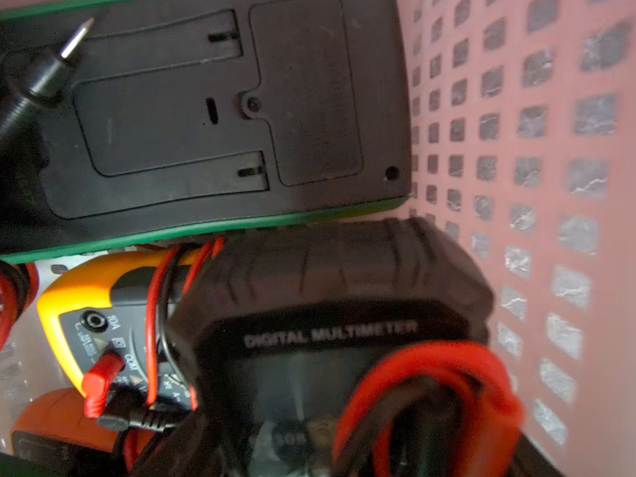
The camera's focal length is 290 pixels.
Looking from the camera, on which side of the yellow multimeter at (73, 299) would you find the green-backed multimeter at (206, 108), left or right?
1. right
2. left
1. right
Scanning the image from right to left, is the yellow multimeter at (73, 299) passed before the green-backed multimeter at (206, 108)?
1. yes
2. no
2. no
